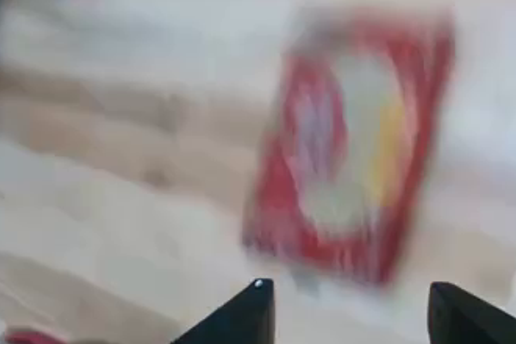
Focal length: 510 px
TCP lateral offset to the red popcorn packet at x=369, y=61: right 3.0 cm
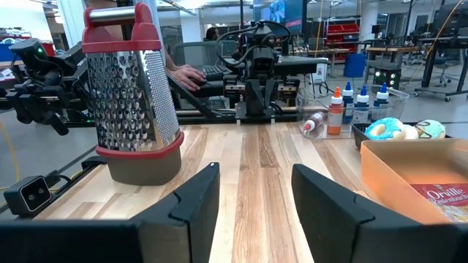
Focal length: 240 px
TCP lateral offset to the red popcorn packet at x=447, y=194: right 30.8 cm
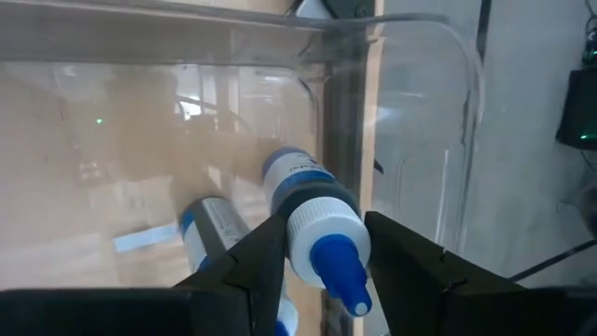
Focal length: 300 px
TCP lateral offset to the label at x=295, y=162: left 1.3 cm
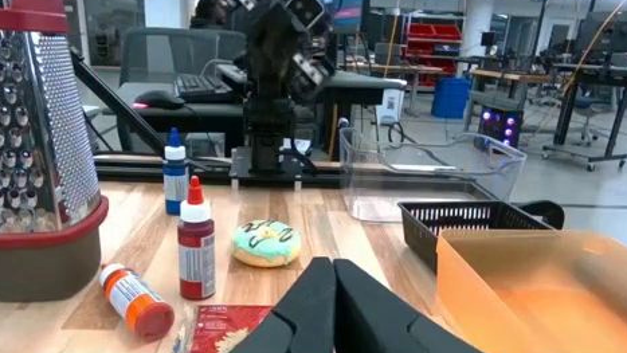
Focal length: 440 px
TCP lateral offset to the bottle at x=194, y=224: left 10.0 cm
